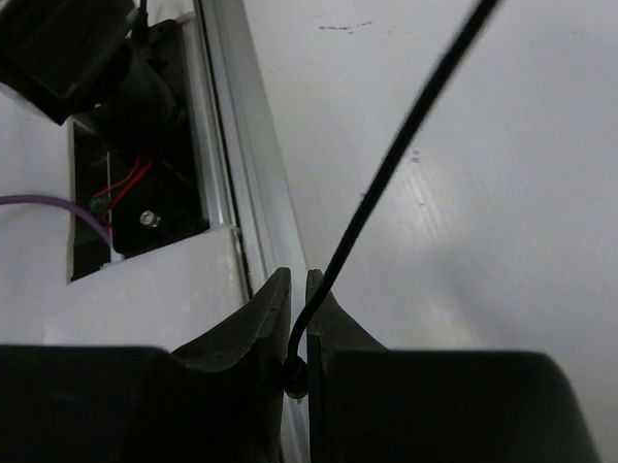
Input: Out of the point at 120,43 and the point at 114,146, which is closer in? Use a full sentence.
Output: Of the two, the point at 120,43 and the point at 114,146, the one nearest the camera is the point at 120,43.
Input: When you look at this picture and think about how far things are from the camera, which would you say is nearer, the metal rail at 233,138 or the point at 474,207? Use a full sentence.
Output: Comparing the metal rail at 233,138 and the point at 474,207, the smaller distance from the camera belongs to the point at 474,207.
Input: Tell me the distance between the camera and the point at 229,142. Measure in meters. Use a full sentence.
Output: The distance from the camera to the point at 229,142 is 0.296 meters.
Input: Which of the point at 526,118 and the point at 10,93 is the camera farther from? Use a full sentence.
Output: From the camera's viewpoint, the farther of the point at 526,118 and the point at 10,93 is the point at 526,118.
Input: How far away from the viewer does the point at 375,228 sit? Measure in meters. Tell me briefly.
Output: The point at 375,228 sits 0.240 meters from the camera.
